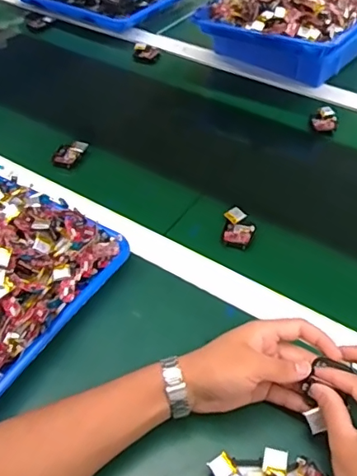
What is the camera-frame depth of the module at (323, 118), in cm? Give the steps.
Opposite edges: (309, 120), (338, 120)
Real size parallel to the image plane ≈ 4.4 cm
Size in the image = 338 - 309 = 29 px
Focal length ≈ 520 px
Distance = focal length * real size / size in the image = 520 * 4.4 / 29 = 78.9 cm
